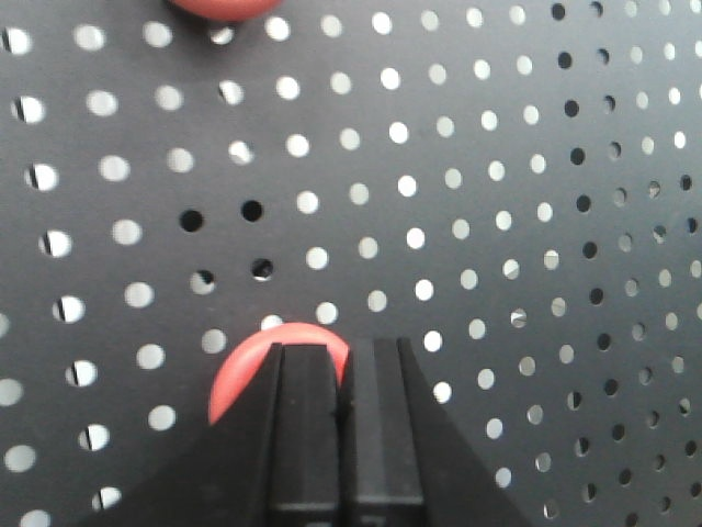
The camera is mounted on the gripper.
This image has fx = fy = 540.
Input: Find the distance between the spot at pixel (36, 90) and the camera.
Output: Looks like 13.6 cm.
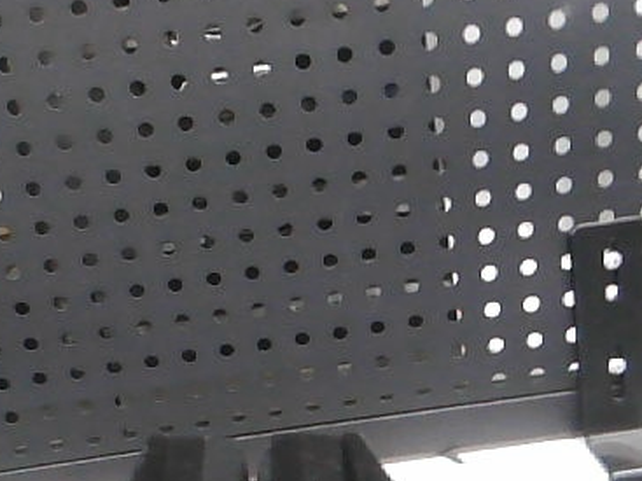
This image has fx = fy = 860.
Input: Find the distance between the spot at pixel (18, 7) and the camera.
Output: Looks like 32.8 cm.
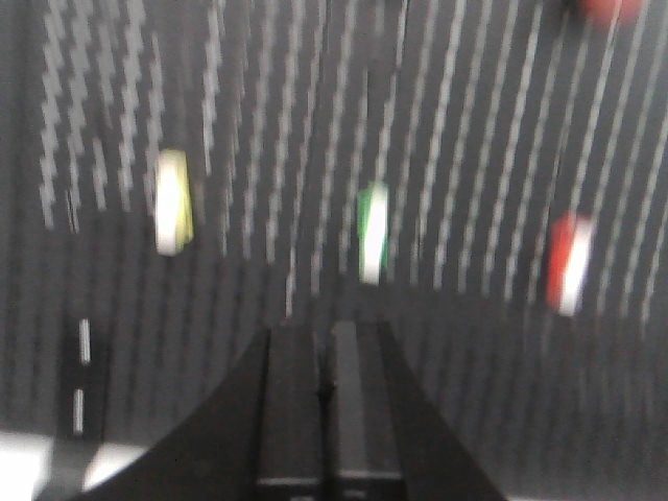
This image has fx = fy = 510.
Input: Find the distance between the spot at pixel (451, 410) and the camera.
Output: Looks like 35.7 cm.
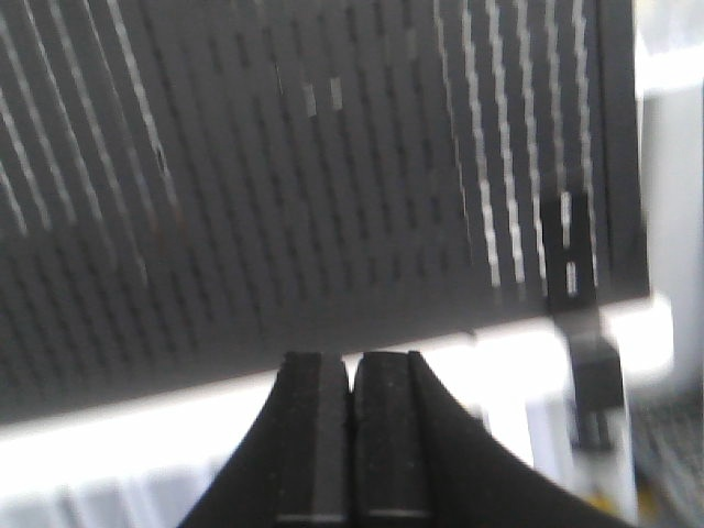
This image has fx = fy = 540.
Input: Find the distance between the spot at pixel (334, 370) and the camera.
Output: Looks like 10.4 cm.
